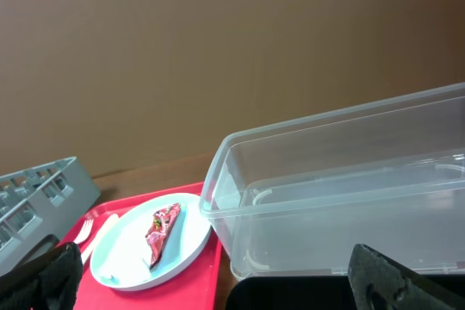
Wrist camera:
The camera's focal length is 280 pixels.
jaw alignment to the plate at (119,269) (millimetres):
left by 132, then down by 229
